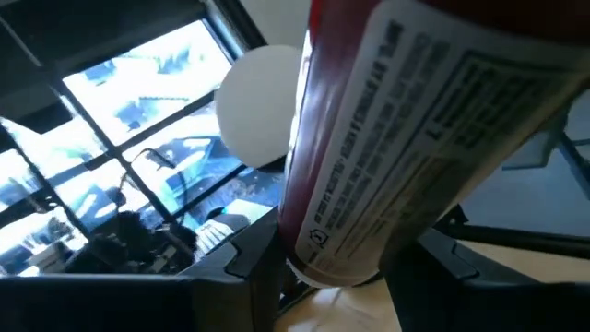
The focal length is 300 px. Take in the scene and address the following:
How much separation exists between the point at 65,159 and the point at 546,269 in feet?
7.726

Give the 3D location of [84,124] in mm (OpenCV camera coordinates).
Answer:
(-1432, -296, 1983)

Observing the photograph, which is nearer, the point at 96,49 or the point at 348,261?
the point at 348,261

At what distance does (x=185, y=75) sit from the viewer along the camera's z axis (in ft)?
8.070

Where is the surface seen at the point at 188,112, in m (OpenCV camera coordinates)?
(-0.883, -0.454, 2.409)

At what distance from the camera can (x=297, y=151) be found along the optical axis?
2.53 inches

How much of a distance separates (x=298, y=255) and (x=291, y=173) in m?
0.026

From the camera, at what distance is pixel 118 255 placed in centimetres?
37.9

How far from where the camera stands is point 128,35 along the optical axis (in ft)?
7.563

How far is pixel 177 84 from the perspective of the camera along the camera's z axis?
95.60 inches

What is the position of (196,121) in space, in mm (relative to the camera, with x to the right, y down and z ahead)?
(-800, -380, 2366)

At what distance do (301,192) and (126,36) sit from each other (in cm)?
279.9

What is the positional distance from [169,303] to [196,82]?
2.685 meters

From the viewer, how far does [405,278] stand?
81 mm

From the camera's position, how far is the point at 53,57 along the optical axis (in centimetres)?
210.0

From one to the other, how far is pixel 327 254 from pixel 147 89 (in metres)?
2.644

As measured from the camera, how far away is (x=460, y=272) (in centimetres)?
6.0

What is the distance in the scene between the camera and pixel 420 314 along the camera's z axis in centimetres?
7.3

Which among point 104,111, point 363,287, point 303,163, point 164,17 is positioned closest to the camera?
point 303,163

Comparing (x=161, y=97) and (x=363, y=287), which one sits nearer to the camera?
(x=363, y=287)

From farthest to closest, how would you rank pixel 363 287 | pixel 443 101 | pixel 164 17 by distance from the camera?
1. pixel 164 17
2. pixel 363 287
3. pixel 443 101

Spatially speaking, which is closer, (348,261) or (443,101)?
(443,101)

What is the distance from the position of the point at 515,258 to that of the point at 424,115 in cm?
42.2
